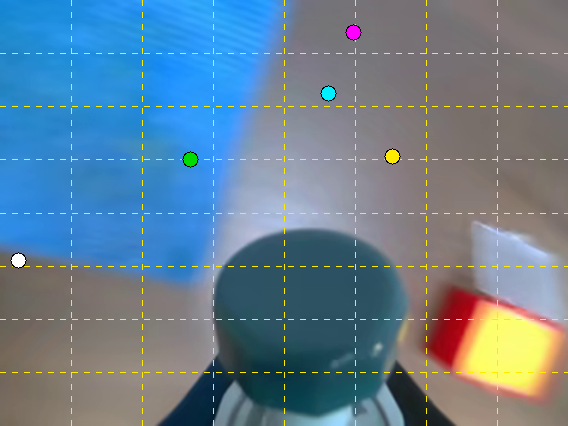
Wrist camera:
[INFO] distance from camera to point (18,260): 0.325 m.
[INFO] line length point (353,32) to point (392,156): 0.132 m.
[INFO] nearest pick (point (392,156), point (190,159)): Point (190,159).
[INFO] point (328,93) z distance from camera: 0.383 m.
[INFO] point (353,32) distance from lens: 0.384 m.
